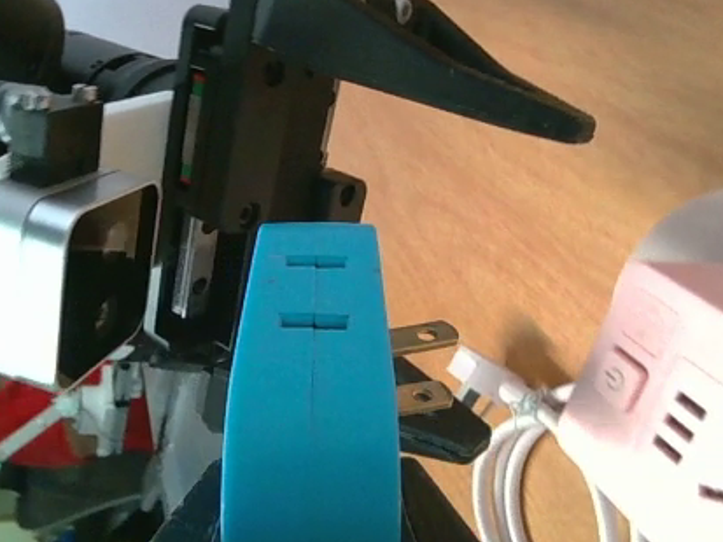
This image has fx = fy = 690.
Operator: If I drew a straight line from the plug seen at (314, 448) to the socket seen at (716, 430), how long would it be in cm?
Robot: ~12.0 cm.
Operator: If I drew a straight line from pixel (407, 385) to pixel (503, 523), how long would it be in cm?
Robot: ~17.6 cm.
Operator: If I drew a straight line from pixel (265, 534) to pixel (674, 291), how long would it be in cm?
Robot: ~13.0 cm.
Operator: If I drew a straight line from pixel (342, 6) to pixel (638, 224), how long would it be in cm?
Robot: ~18.2 cm.
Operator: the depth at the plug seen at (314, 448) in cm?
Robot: ~7.1 cm.
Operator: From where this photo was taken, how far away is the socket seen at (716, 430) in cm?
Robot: ~15.6 cm.
